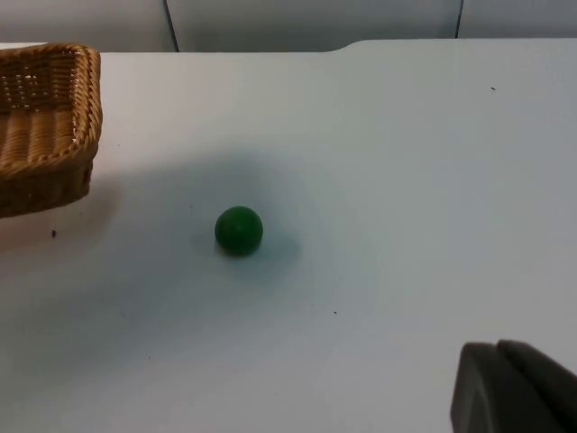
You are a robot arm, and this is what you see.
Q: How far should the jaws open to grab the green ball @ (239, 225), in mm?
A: Roughly 43mm.
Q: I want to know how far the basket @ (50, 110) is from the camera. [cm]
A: Somewhere near 56.7cm.
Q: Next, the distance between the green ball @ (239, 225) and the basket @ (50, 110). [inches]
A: The distance is about 9.6in.
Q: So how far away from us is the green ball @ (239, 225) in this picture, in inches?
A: Maybe 19.2in.
